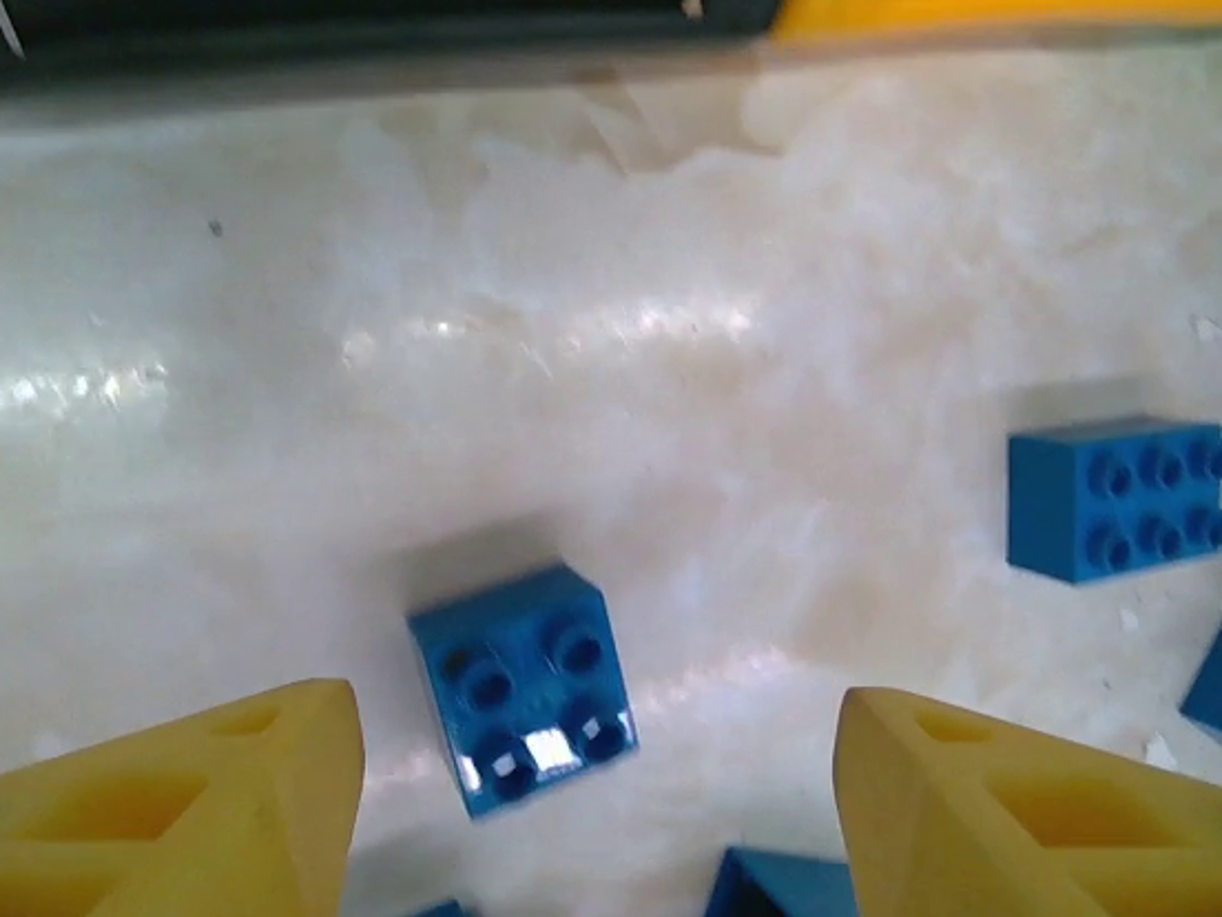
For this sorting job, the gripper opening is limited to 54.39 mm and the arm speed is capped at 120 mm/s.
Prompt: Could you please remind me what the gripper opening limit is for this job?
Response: 54.39 mm

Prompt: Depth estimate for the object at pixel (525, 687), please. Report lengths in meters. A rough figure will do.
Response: 0.14m

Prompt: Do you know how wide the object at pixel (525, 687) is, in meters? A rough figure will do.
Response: 0.03m

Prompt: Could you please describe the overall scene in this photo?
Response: Several blue toy bricks are scattered on a shiny, pale surface, some of them cut off by the photo's edges. Two yellow gripper fingers reach in from the lower left and lower right. A blurry dark object with a yellow-orange section runs along the top.

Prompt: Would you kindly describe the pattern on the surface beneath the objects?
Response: It has a mottled, marble-like pattern of white and beige patches.

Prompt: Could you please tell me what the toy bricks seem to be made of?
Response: They seem to be made of smooth, glossy plastic.

